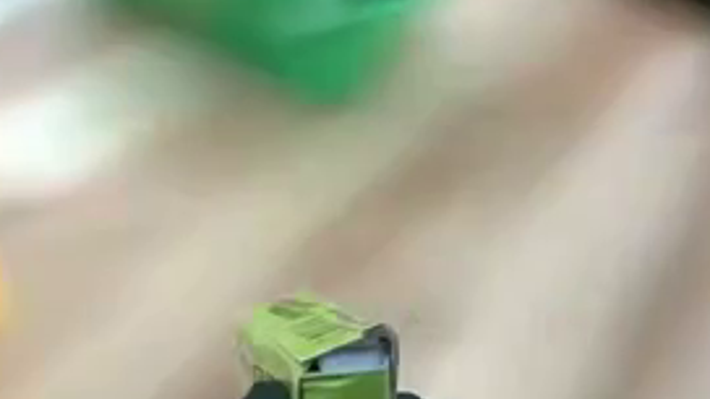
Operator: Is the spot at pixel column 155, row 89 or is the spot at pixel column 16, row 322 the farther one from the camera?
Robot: It would be the spot at pixel column 155, row 89.
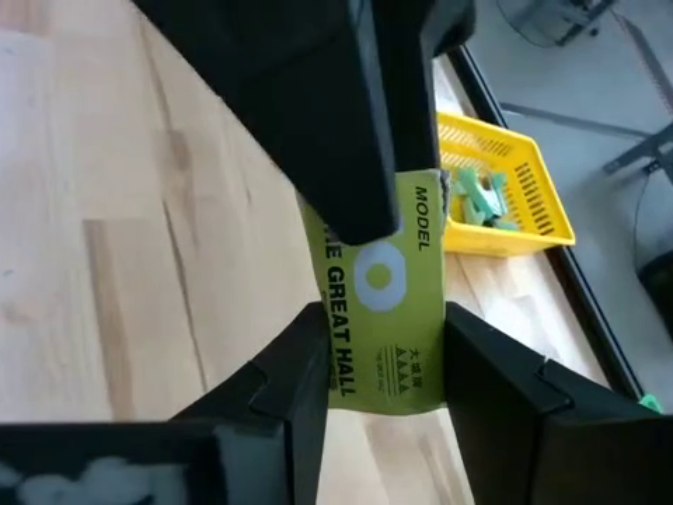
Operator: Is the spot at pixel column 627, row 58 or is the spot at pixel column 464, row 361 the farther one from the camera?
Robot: It would be the spot at pixel column 627, row 58.
